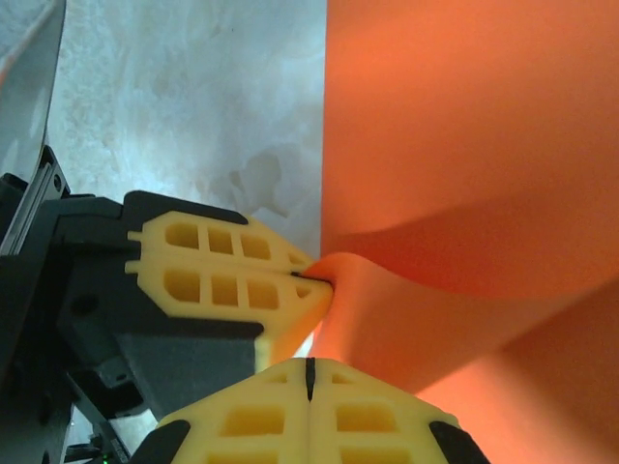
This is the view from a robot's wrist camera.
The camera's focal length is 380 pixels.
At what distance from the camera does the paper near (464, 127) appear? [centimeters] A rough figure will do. about 10 cm
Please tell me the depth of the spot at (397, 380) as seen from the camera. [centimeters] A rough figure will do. about 12 cm
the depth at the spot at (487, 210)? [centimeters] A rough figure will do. about 9 cm
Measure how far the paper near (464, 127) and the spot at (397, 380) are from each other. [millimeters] about 78 mm
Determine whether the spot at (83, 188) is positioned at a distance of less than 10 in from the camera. no
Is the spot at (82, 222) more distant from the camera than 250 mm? no
